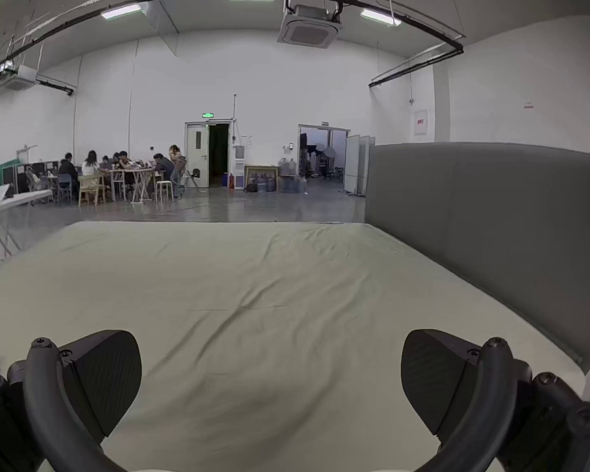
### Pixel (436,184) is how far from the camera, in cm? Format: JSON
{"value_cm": 87.5}

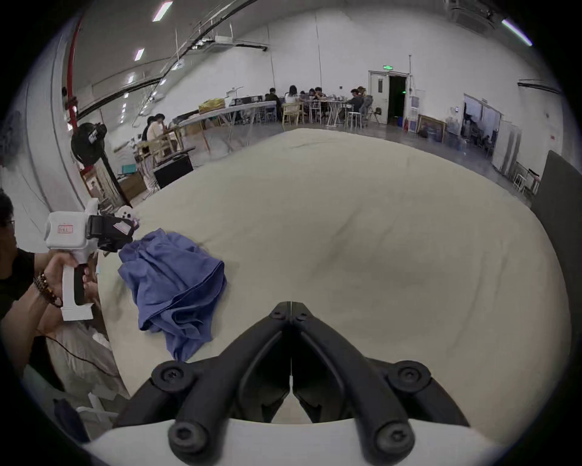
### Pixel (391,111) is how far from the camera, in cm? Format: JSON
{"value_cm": 478.2}

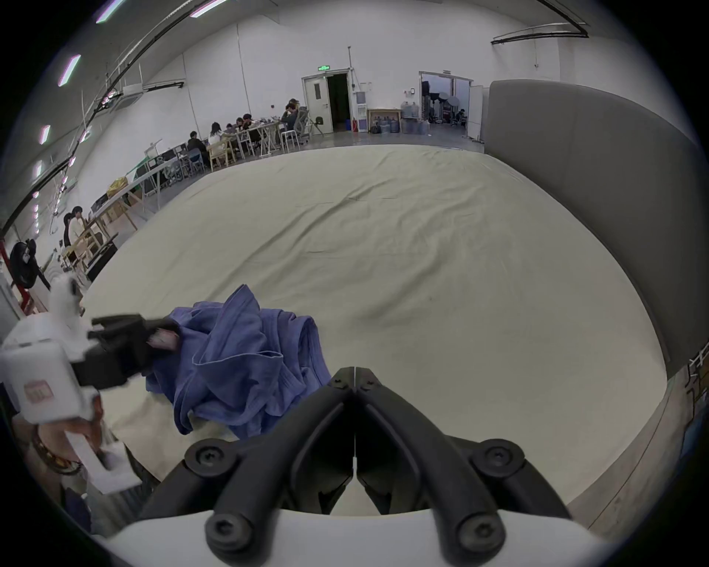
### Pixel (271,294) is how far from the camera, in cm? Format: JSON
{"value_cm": 29.6}

